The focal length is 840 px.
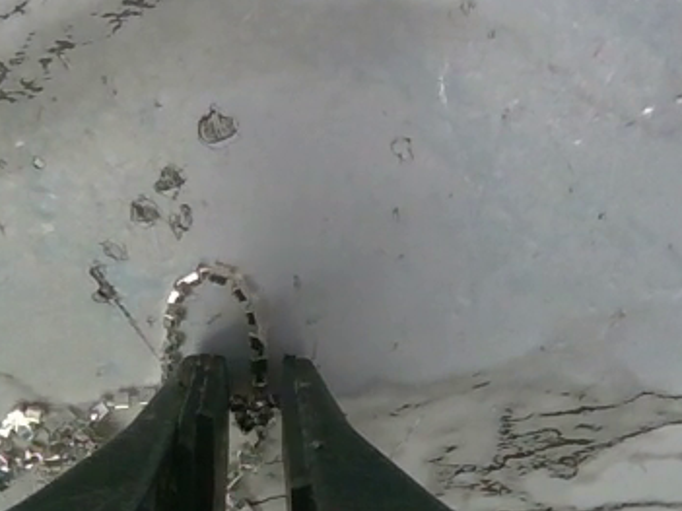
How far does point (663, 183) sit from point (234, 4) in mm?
70

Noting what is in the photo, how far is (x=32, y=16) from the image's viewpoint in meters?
0.121

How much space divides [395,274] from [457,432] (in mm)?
36

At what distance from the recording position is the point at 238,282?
0.142 metres

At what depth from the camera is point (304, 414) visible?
10.9 centimetres

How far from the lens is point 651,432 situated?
156 millimetres

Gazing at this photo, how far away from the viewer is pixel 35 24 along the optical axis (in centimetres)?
12.1

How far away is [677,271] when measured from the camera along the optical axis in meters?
0.140

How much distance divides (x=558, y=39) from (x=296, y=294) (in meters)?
0.057

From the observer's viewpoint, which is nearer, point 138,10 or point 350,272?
point 138,10

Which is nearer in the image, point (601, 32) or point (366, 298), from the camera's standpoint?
point (601, 32)

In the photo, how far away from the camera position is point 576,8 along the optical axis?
120 millimetres

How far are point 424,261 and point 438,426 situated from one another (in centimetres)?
3.5

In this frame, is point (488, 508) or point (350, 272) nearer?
point (350, 272)

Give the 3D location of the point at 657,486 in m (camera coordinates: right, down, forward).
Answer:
(0.060, 0.044, 0.162)

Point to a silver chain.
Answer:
[216,280]

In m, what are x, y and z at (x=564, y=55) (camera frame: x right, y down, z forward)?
(0.032, -0.029, 0.124)

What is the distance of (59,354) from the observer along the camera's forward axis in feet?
0.490
